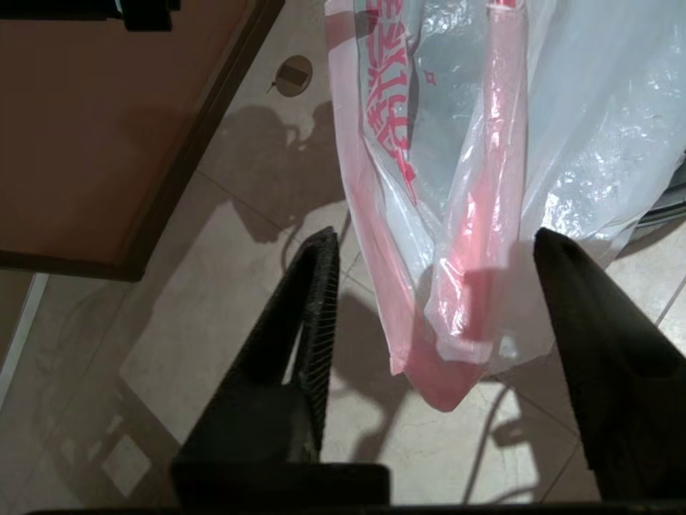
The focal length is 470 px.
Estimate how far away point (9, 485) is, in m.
0.732
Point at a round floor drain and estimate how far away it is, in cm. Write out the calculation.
Position in the image: (293, 74)
Edge pixels: (282, 95), (305, 57)
Apparent size = √((305 - 282)² + (95 - 57)²) = 44 px
Real size ≈ 5.7 cm
Depth = focal length × real size / apparent size = 470 × 5.7 / 44 = 60.9 cm
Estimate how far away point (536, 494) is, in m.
0.440
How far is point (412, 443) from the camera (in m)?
0.486
